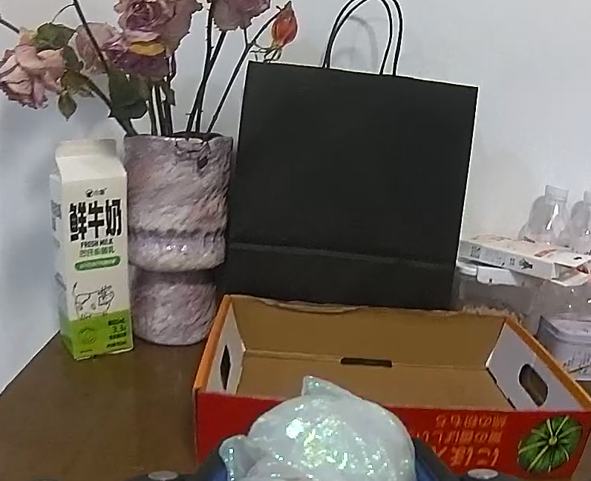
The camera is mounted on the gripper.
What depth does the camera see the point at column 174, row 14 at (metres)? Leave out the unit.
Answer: 0.465
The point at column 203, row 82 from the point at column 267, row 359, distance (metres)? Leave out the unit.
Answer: 0.306
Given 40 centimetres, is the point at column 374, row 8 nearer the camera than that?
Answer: No
